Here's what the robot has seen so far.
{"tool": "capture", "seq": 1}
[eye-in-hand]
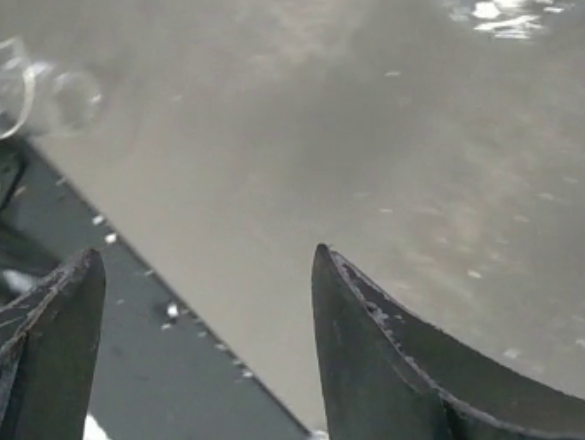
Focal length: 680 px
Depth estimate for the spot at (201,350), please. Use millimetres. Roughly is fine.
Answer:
431 millimetres.
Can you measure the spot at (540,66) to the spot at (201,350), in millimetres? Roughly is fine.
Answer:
255 millimetres.
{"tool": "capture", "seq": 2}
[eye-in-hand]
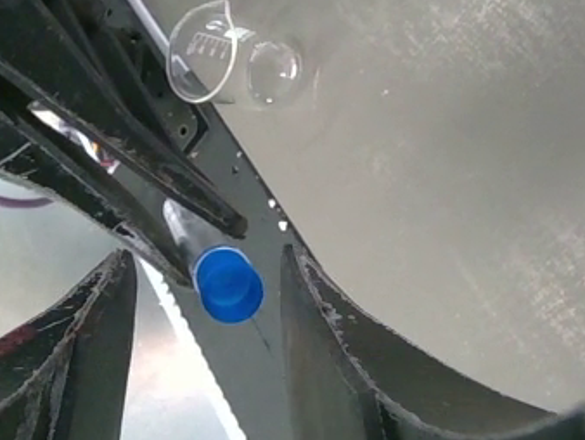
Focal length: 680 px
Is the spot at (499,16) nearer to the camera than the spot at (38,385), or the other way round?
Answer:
The spot at (38,385).
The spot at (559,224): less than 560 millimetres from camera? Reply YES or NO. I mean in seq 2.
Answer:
YES.
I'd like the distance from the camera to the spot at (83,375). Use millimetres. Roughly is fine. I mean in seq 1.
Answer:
124 millimetres.
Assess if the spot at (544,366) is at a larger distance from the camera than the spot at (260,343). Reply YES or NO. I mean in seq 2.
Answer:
NO.
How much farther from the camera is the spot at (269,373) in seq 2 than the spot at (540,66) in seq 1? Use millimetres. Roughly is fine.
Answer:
115 millimetres.
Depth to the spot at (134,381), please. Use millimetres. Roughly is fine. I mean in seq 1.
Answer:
456 millimetres.
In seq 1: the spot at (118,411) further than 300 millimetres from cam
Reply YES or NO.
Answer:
YES.
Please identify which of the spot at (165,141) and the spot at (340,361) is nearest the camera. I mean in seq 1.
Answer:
The spot at (340,361).
